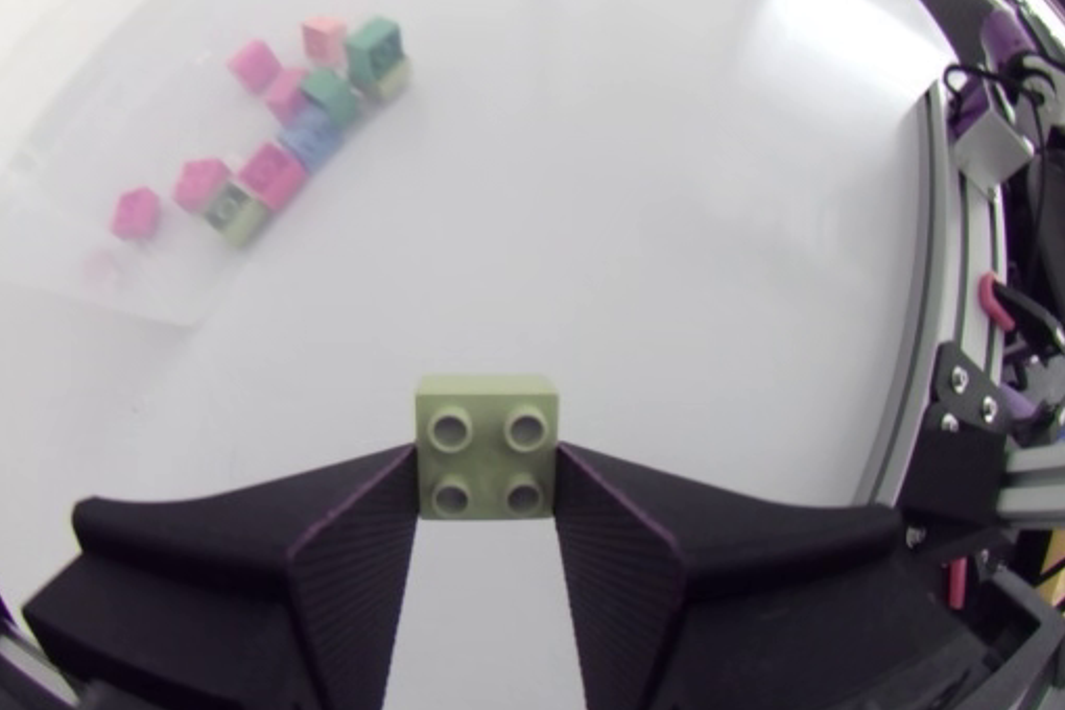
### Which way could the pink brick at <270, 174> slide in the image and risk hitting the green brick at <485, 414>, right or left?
Right

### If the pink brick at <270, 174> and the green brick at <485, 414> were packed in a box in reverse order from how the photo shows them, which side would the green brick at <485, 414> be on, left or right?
Left

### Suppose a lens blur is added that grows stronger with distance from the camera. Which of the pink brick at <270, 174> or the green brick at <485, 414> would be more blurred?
The pink brick

